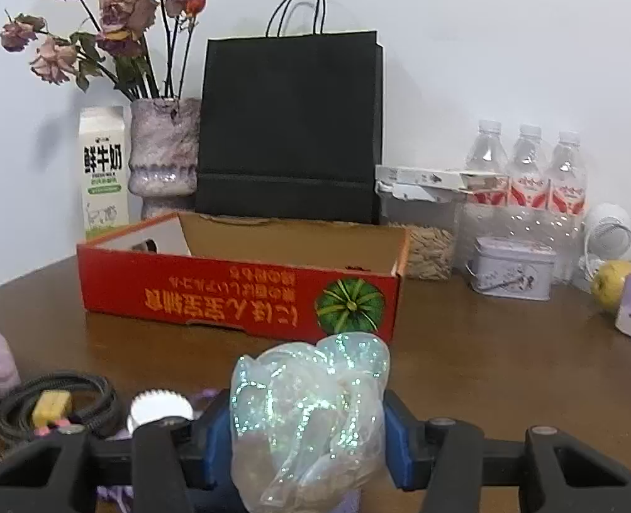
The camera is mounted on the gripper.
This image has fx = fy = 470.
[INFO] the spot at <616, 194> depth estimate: 60.9 cm
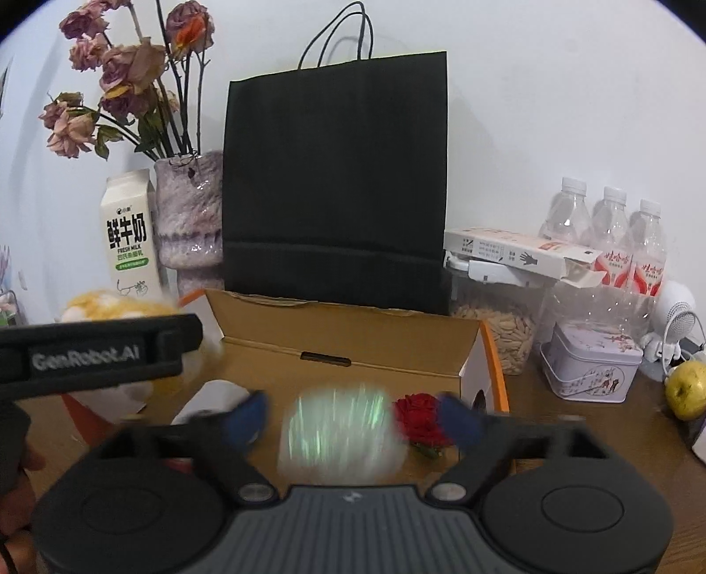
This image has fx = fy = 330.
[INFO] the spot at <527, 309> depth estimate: 30.0 cm
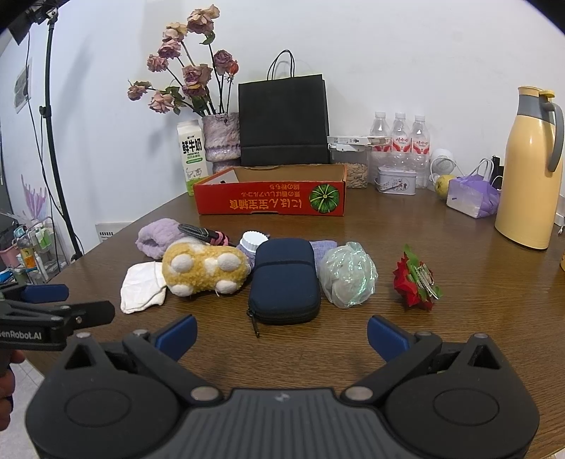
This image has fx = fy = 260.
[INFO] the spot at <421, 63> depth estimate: 54.6 cm
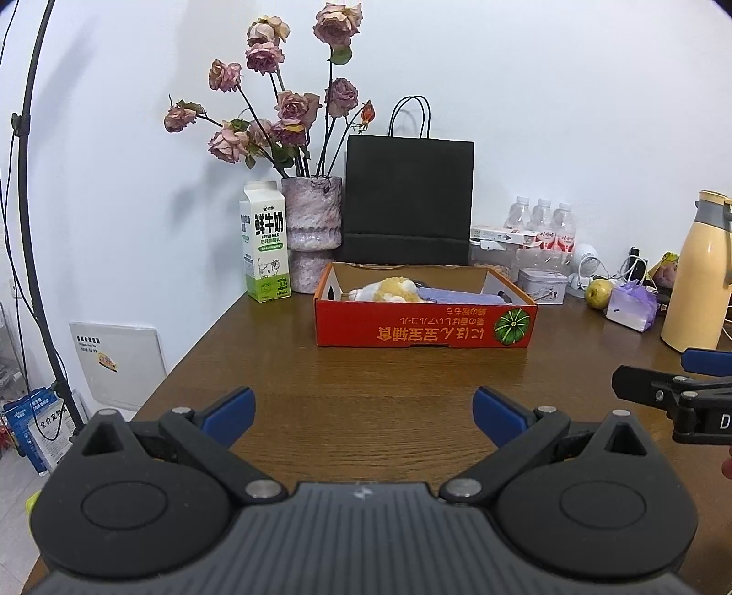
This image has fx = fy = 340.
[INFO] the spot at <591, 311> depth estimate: 63.9 cm
